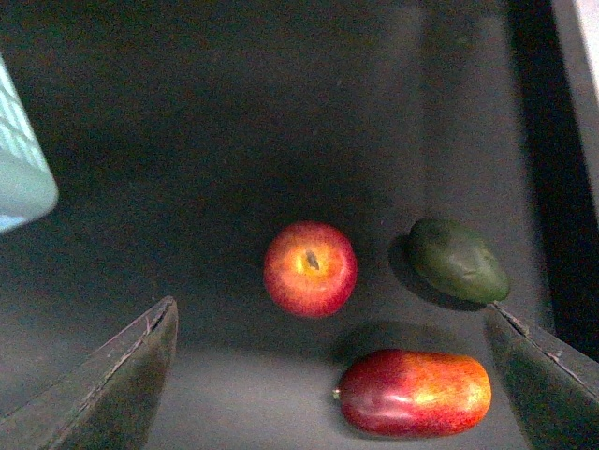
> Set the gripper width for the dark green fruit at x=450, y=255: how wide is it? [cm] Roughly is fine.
Looks like 6 centimeters.
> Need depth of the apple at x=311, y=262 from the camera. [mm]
Looks like 257 millimeters.
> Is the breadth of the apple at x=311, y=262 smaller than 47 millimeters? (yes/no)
no
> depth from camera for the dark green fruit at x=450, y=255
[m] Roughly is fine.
Depth: 0.28 meters.
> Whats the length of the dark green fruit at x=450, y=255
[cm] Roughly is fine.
Around 8 centimeters, longest side.
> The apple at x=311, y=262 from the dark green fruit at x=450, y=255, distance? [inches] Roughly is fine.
That's roughly 4 inches.
